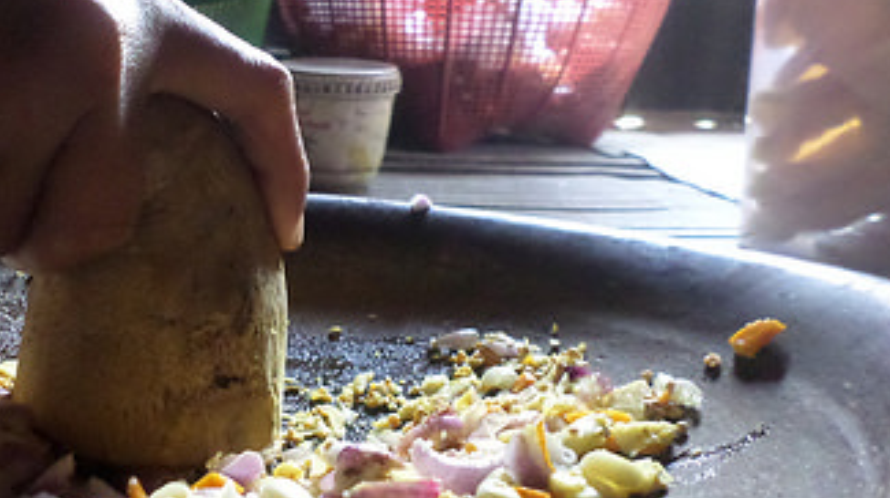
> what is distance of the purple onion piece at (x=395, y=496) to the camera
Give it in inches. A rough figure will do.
Around 18 in.
